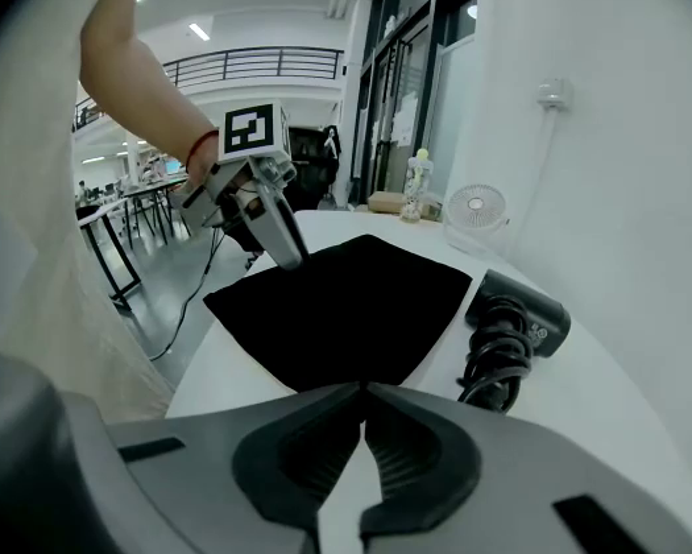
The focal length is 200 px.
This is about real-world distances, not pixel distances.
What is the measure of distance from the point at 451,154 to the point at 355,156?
285.5 cm

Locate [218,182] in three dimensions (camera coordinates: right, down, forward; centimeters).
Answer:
(-13.2, -9.7, 18.0)

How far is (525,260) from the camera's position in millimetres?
436

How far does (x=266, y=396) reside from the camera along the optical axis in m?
0.157

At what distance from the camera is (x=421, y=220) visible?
72.0 centimetres

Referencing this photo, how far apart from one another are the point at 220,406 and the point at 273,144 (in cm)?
24.8

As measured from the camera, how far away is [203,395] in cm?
14.8

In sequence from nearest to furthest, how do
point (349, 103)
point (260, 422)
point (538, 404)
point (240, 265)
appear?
point (260, 422), point (538, 404), point (240, 265), point (349, 103)

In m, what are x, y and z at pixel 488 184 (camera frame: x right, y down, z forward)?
(0.472, -0.324, 0.545)

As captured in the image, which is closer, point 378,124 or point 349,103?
point 378,124

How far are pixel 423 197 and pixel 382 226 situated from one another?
0.606 feet

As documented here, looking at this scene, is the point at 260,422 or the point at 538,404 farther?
the point at 538,404

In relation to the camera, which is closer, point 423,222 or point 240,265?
point 423,222

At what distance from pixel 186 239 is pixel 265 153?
3.243 meters

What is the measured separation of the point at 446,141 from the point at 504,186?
3.574ft

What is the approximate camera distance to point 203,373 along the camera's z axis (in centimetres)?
16.6

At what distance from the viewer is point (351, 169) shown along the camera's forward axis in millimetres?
3810

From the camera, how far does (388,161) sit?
87.27 inches

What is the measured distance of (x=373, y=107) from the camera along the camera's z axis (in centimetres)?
254.7

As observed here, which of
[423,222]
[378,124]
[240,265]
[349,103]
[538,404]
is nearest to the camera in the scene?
[538,404]

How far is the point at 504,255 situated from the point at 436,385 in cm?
55.9

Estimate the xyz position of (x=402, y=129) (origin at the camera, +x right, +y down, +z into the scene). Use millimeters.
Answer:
(555, -1544, 1775)

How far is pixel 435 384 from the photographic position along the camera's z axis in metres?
0.165
